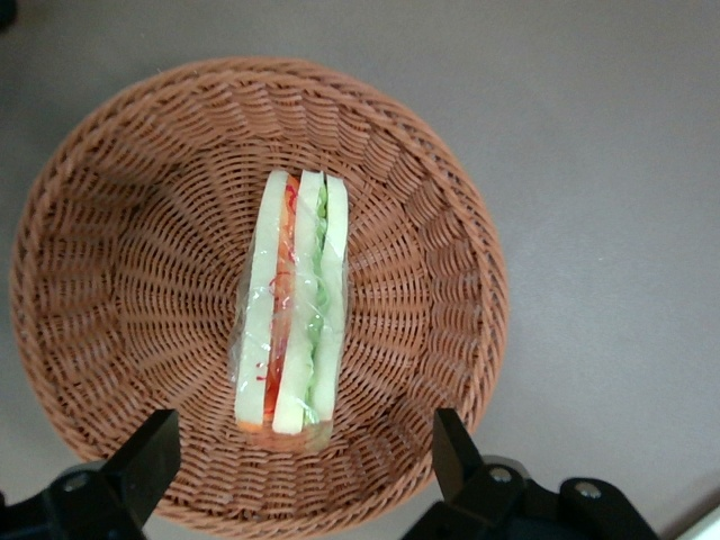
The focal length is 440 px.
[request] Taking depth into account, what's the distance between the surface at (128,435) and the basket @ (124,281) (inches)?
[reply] ~4.1 inches
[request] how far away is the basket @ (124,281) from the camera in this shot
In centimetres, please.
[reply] The camera is 29.5 centimetres from the basket @ (124,281).
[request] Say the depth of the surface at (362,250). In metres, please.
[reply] It's 0.287 metres away.
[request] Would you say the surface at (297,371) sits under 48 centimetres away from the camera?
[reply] yes
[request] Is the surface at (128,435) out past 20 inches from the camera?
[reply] no
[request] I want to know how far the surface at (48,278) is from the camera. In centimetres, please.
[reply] Close to 26.1 centimetres.
